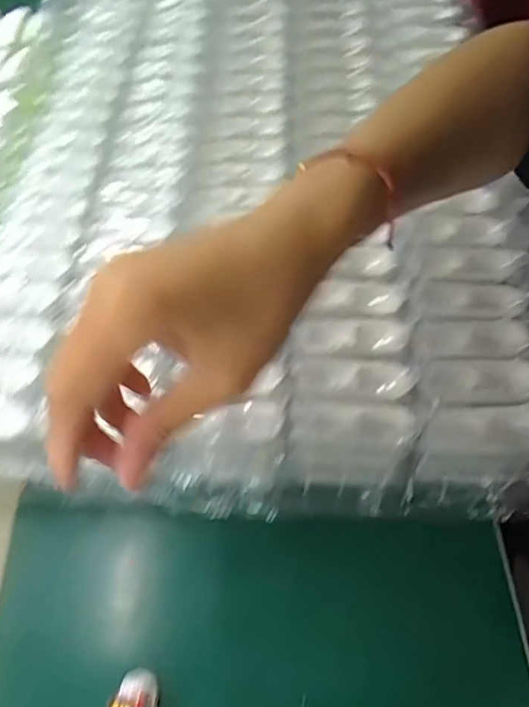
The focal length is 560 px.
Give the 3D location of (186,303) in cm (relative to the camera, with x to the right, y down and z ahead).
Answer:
(-2.8, -1.7, 20.0)

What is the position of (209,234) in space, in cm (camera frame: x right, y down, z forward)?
(-2.1, -4.4, 21.6)

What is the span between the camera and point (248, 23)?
1.878 feet

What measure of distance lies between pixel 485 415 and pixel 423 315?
77 millimetres

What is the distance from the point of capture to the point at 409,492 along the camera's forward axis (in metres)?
0.326

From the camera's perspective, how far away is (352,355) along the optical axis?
0.348 m

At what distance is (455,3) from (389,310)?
0.350 meters

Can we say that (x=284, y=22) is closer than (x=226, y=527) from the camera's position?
No

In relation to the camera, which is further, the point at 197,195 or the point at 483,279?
the point at 197,195

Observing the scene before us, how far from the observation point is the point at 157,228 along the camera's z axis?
40.9 cm

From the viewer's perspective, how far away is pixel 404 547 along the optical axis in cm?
32.7

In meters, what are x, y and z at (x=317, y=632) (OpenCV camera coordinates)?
(0.030, 0.159, 0.310)

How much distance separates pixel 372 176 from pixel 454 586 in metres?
0.227

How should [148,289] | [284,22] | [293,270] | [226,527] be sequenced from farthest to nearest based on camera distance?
[284,22], [226,527], [293,270], [148,289]

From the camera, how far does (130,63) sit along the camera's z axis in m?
0.548

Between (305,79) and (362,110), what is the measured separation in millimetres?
62

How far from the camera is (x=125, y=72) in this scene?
54.5cm

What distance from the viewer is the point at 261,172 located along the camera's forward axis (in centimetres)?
44.4

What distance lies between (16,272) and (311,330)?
208mm

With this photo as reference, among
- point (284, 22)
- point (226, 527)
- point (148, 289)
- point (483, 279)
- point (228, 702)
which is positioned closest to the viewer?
point (148, 289)

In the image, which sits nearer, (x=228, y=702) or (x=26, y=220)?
(x=228, y=702)

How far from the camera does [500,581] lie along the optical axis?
0.318 metres

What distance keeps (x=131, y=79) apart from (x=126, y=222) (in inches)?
7.92
